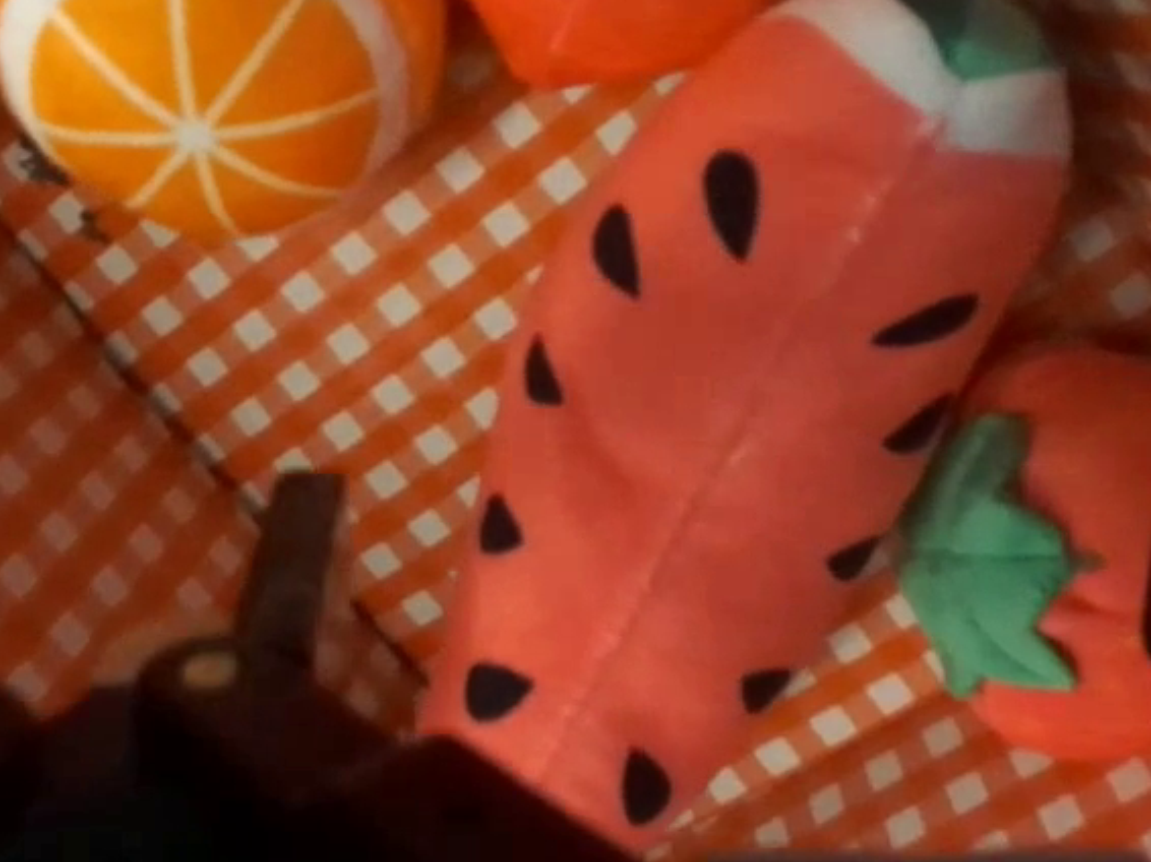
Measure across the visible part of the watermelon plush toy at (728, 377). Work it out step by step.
Real size ≈ 5.2 cm
Edges: (542, 279), (918, 477)
Size in pixels = √((918 - 542)² + (477 - 279)²) = 425 px
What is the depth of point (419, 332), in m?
0.228
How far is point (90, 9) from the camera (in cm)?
16.9
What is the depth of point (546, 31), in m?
0.172
